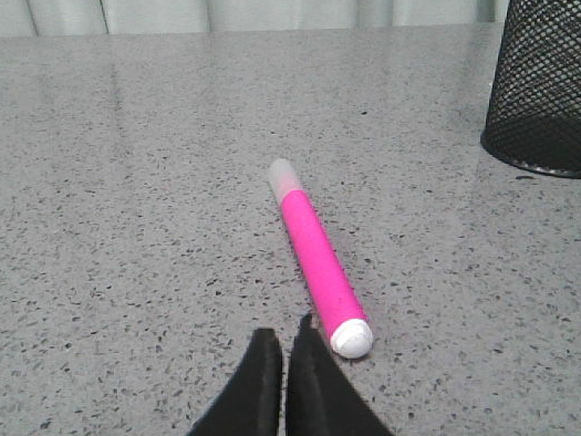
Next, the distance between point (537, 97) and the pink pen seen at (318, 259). 165 millimeters
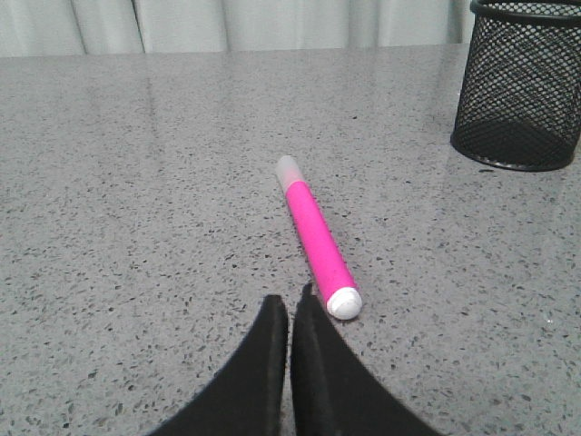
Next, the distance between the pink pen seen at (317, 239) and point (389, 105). 227 millimeters
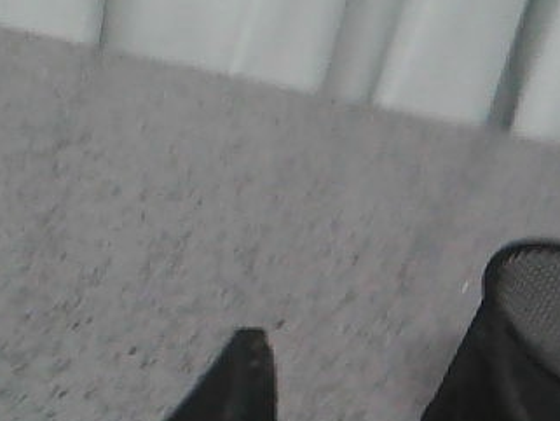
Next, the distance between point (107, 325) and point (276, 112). 222 millimeters
